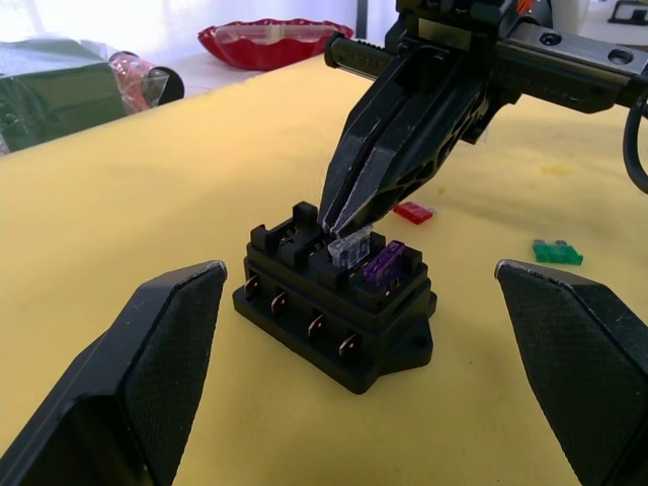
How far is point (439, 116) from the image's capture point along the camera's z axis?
13.3 centimetres

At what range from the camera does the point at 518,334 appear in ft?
0.306

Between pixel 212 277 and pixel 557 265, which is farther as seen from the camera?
pixel 557 265

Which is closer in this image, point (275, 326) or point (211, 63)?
point (275, 326)

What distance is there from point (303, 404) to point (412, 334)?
0.044m

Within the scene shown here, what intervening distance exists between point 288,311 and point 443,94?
3.70 inches

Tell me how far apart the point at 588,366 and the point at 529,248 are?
13.4 cm

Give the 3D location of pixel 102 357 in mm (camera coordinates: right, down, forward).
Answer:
(-34, 18, 61)

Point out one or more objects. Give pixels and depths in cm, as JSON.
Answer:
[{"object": "pale grey fuse", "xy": [348, 247], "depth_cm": 13.3}, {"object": "purple fuse", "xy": [386, 263], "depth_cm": 13.0}, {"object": "fuse box", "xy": [334, 305], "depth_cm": 13.1}]

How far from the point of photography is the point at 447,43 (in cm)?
14.2

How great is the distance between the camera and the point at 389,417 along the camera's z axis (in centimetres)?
12.0

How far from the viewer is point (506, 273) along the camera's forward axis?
99 mm

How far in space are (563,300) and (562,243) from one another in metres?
0.131

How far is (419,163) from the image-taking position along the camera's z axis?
128mm

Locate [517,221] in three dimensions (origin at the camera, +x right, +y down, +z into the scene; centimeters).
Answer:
(10.2, -1.0, 20.9)

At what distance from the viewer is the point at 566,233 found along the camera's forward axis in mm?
199

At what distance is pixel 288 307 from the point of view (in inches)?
5.82
